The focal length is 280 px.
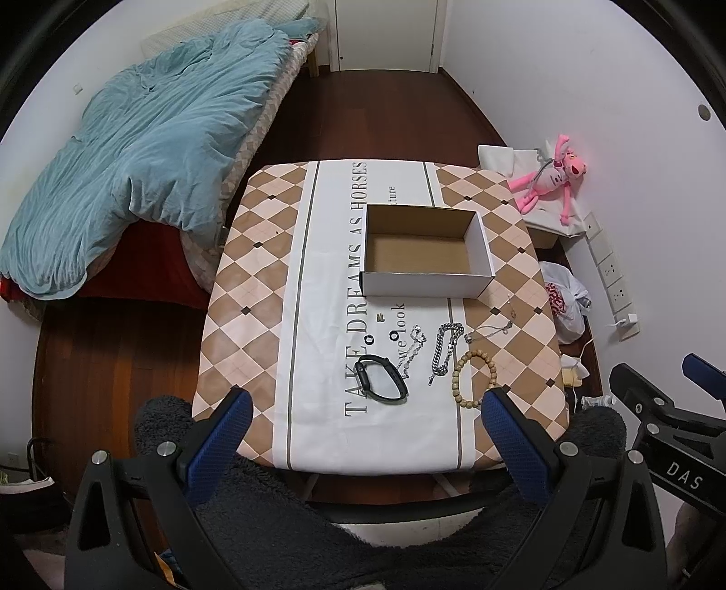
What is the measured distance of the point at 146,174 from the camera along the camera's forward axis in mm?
348

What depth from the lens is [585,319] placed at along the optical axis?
781 mm

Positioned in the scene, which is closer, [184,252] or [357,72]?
[184,252]

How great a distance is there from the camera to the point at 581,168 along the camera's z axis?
0.64 meters

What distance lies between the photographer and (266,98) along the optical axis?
675 millimetres

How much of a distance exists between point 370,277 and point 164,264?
50.4cm

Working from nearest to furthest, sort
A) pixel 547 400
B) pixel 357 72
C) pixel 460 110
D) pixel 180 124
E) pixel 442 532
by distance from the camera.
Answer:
pixel 442 532, pixel 547 400, pixel 180 124, pixel 460 110, pixel 357 72

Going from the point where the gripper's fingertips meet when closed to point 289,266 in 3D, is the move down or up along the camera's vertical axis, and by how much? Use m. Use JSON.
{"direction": "up", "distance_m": 0.102}

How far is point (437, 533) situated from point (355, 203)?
21.91 inches

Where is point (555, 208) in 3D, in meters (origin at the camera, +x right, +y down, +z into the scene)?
(0.713, -0.377, 0.819)

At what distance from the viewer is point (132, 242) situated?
457 millimetres

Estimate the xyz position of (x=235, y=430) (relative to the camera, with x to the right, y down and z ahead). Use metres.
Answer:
(-0.049, 0.046, 0.090)

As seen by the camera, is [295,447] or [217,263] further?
[217,263]

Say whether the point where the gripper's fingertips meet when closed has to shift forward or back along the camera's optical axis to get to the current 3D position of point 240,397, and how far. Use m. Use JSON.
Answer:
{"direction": "back", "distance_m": 0.032}

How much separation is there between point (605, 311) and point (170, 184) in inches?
48.00

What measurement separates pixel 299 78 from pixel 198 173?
84.14 inches

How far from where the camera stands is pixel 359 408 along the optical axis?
34.8 centimetres

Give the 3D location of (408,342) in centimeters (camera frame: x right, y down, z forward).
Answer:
(6.0, 4.8, 38.3)

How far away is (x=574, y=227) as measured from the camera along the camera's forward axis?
763 millimetres

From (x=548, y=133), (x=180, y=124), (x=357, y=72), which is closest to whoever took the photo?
(x=180, y=124)

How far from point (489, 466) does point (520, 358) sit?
0.17 meters

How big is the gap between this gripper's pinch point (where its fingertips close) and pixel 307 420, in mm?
249

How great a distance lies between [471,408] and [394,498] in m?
0.50

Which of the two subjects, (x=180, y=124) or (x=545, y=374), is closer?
(x=545, y=374)

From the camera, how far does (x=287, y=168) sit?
0.53 meters

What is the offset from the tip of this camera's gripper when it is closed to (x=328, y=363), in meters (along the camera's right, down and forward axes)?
(-0.050, 0.039, 0.241)

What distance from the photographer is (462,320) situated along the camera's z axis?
395mm
